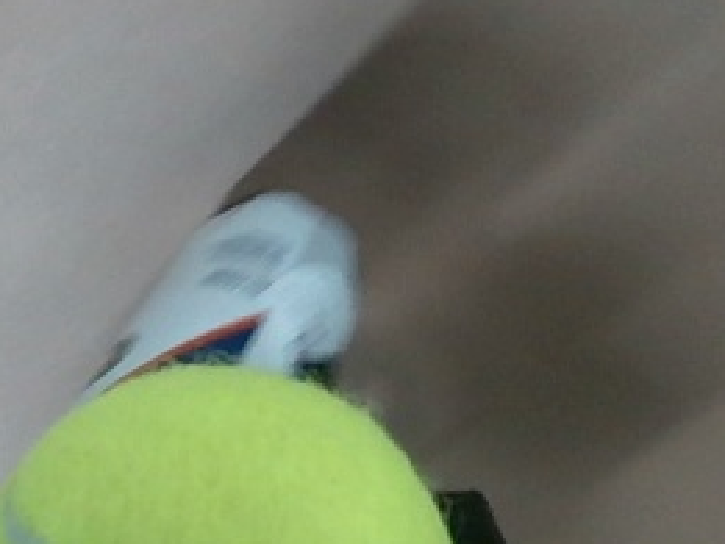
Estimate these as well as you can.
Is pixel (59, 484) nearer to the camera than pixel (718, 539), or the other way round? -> Pixel (59, 484)
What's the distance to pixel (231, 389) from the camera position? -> About 5.5 inches
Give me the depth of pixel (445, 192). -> About 17.1 inches
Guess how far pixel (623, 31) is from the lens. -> About 15.2 inches
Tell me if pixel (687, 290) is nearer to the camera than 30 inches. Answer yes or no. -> Yes
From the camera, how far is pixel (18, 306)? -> About 19.8 inches
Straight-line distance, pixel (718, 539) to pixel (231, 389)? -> About 16.9 inches
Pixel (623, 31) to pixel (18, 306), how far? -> About 11.8 inches
